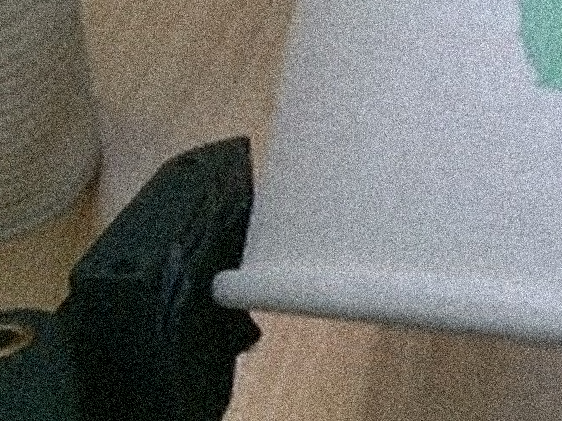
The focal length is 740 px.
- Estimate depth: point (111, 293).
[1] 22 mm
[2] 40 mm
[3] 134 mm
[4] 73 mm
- 4
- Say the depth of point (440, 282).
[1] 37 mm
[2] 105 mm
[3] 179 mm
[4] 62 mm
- 4
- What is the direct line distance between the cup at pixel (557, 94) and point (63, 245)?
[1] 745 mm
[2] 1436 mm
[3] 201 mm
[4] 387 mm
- 3
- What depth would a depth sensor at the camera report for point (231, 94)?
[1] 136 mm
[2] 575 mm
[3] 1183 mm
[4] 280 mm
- 4
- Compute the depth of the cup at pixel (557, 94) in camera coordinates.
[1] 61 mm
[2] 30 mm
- 1
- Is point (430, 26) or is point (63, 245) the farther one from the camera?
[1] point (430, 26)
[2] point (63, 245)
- 2
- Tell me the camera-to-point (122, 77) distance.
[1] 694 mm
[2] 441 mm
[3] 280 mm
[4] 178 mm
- 3
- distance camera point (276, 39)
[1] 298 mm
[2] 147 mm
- 1
